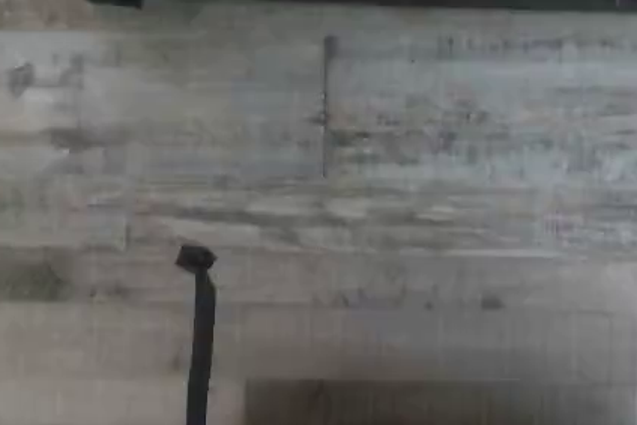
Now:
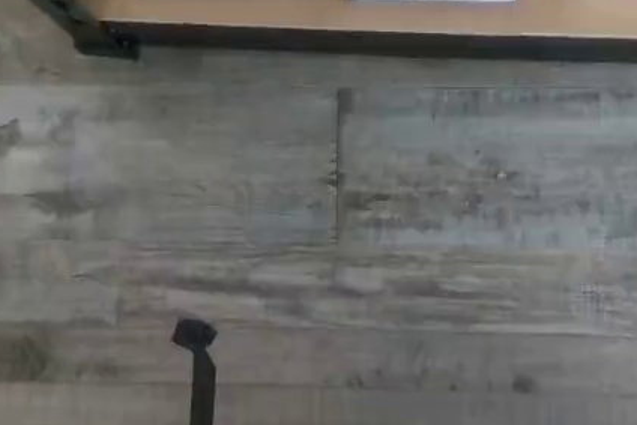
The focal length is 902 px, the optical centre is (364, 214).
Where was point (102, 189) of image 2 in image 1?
[111, 128]
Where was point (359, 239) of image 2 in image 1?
[345, 173]
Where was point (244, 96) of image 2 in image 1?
[239, 43]
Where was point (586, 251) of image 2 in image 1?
[549, 184]
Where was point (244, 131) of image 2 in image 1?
[239, 75]
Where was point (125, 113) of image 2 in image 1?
[130, 58]
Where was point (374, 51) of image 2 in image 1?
[358, 1]
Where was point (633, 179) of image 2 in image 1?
[592, 119]
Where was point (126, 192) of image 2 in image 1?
[133, 131]
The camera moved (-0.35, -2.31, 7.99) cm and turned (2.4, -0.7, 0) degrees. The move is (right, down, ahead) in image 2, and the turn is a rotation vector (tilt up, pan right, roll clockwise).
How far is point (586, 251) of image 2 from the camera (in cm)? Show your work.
In image 1: (549, 184)
Lens distortion: small
Corrected for the turn = (549, 184) rotated by (-2.4, 0.7, 0) degrees = (560, 222)
Parallax in y = 222 - 251 = -29 px
Pixels from centre = 222 - 214 = 8 px
Depth = (focal length * move down - pixels from centre * move ahead) / parallax = (902 * (-2.31) - 8 * 7.99) / (-29) = (-2083.62 - 63.92) / (-29) = -2147.54 / (-29) = 74.1 cm
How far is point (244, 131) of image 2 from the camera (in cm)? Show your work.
In image 1: (239, 75)
Lens distortion: small
Corrected for the turn = (239, 75) rotated by (-2.4, 0.7, 0) degrees = (251, 114)
Parallax in y = 114 - 131 = -17 px
Pixels from centre = 114 - 214 = -100 px
Depth = (focal length * move down - pixels from centre * move ahead) / parallax = (902 * (-2.31) - (-100) * 7.99) / (-17) = (-2083.62 - (-799)) / (-17) = -1284.62 / (-17) = 75.6 cm
